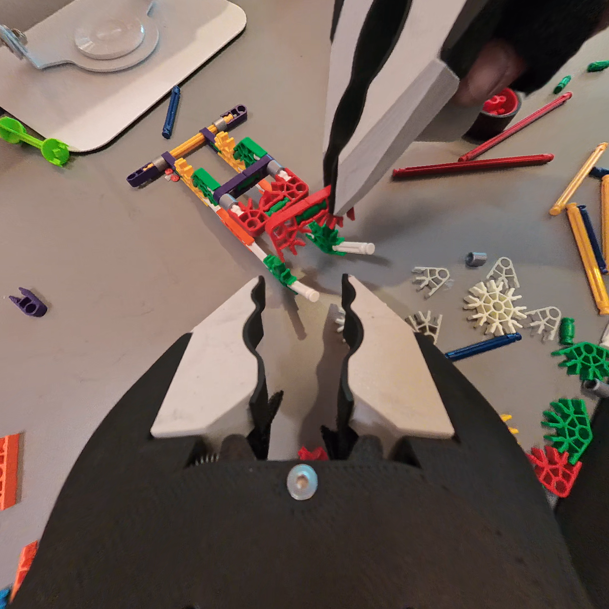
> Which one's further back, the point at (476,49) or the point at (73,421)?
the point at (73,421)
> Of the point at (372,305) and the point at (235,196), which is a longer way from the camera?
the point at (235,196)
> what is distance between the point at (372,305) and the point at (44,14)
17.6 in
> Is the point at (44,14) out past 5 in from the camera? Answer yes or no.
yes
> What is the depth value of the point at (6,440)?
5.8 in
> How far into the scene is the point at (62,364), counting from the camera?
6.5 in
